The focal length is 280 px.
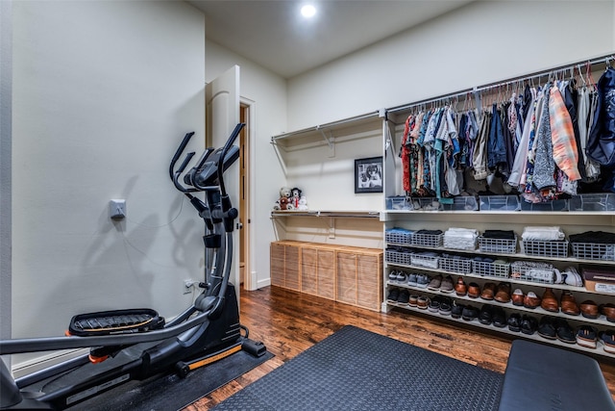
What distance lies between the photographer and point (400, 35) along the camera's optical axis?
318 centimetres

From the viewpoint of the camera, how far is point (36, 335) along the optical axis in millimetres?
1803

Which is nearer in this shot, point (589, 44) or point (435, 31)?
point (589, 44)

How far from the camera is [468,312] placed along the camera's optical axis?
247cm

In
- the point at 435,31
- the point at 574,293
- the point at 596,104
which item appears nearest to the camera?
the point at 596,104

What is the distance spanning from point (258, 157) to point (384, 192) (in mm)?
1804

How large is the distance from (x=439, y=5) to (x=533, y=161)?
1.83 metres

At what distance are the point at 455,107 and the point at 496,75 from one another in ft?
1.33

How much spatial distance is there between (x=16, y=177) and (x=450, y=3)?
12.5ft

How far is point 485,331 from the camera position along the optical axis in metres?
2.45

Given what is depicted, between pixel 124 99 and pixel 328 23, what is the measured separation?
2168 millimetres

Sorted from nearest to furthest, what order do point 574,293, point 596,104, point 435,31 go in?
point 596,104
point 574,293
point 435,31

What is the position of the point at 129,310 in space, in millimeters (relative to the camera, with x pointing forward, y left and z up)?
(1734, 1114, -654)

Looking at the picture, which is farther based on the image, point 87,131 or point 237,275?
point 237,275

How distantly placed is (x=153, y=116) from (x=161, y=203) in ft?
2.44

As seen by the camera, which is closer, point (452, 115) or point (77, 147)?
point (77, 147)

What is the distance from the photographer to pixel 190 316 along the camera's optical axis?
7.14 ft

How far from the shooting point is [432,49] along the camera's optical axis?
9.68 ft

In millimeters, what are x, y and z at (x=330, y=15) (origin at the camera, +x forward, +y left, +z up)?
(2877, -234, 1962)

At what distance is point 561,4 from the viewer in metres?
2.29

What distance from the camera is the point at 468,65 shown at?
8.98 ft

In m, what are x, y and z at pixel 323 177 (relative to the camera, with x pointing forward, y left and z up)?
(3.85, -0.22, 0.39)

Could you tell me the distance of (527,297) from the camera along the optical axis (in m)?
2.23
